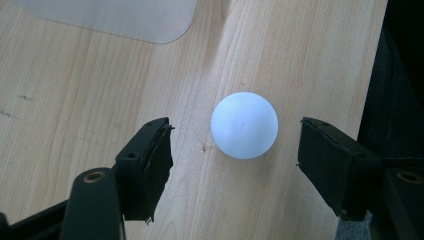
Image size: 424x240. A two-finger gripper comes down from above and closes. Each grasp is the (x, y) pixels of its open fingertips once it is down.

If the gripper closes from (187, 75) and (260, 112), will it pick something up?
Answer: No

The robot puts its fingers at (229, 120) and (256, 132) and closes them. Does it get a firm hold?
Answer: No

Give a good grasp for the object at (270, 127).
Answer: [[205, 106], [282, 147]]

